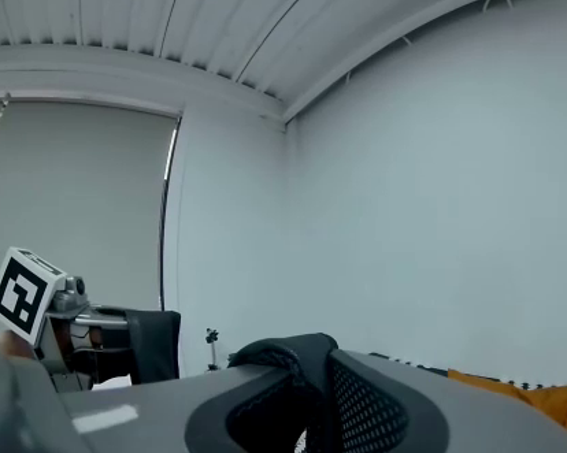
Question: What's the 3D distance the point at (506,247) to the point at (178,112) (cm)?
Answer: Around 252.5 cm

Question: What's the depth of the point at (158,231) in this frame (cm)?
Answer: Around 166.2 cm

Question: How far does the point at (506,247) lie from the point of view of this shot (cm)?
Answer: Around 57.9 cm

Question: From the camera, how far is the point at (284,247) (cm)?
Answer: Around 196.7 cm

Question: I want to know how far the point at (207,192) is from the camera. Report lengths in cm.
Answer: Around 172.2 cm

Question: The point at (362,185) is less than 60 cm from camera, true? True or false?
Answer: False

